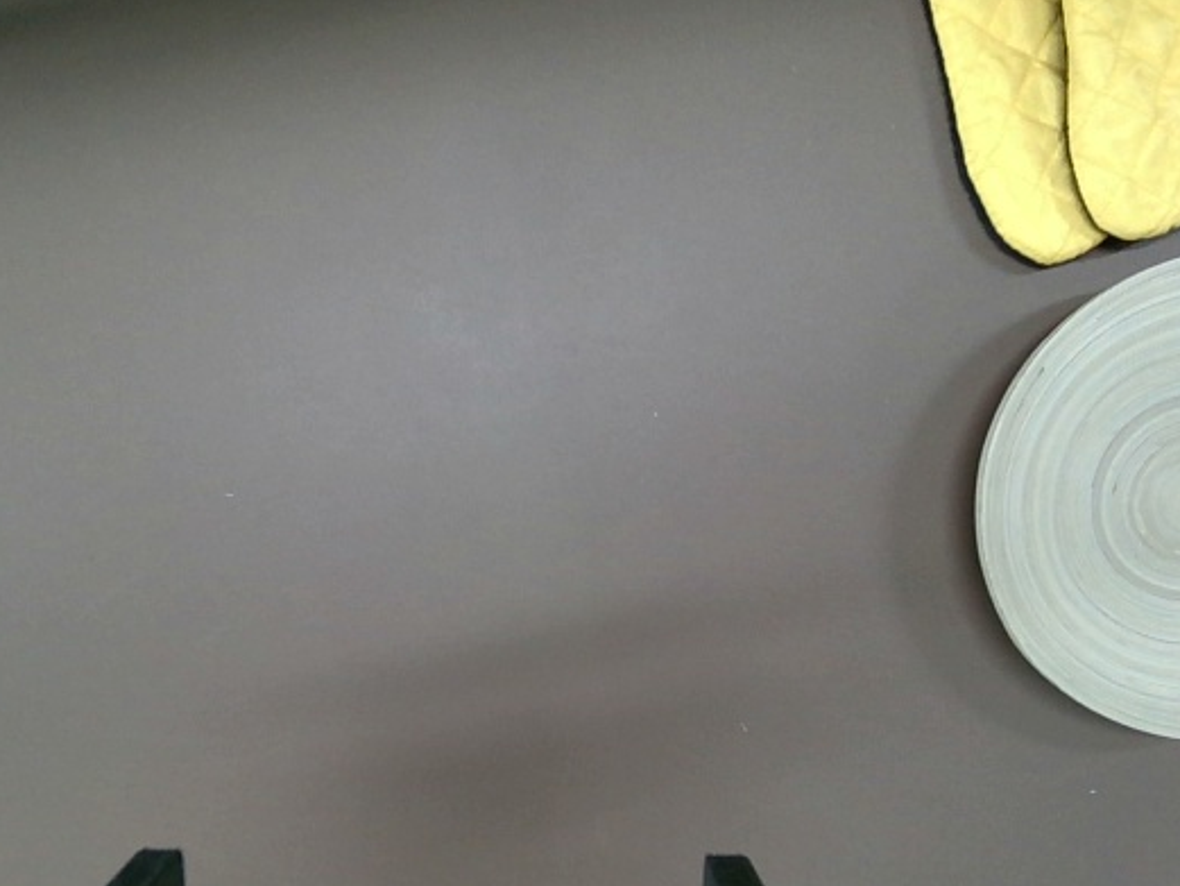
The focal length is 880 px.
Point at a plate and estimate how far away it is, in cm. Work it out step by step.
Pixel: (1097, 501)
Endpoints: (1098, 297), (1098, 710)
Span in pixels = 710 - 297 = 413 px
True span ≈ 25.5 cm
Depth = focal length * true span / span in pixels = 880 * 25.5 / 413 = 54.3 cm
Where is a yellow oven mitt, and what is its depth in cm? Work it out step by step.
Pixel: (1002, 32)
Endpoints: (959, 131), (1066, 113)
Span in pixels = sqrt((1066 - 959)^2 + (131 - 113)^2) = 109 px
True span ≈ 6.4 cm
Depth = focal length * true span / span in pixels = 880 * 6.4 / 109 = 51.7 cm
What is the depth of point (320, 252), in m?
0.55
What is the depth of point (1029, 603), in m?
0.54
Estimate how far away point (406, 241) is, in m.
0.55
